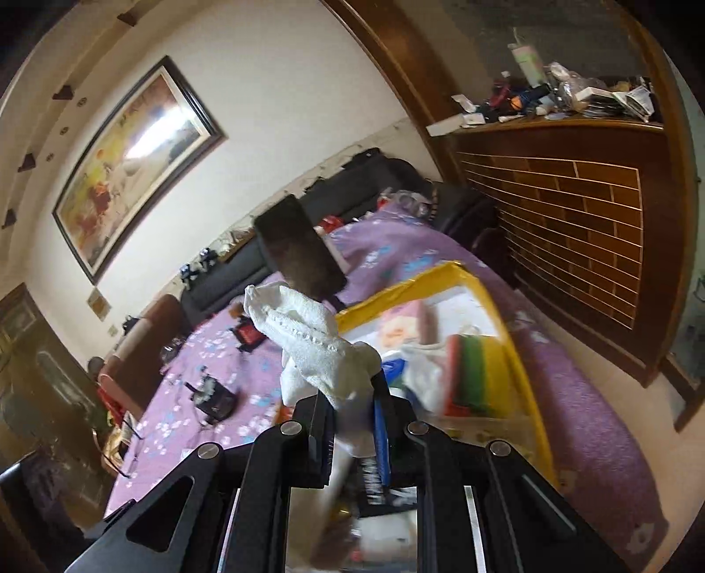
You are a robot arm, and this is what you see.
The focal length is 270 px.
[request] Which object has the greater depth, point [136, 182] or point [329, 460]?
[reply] point [136, 182]
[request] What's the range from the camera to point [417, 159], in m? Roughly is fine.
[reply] 1.6
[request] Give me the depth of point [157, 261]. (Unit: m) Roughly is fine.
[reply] 1.8
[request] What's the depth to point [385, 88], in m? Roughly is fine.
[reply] 1.4
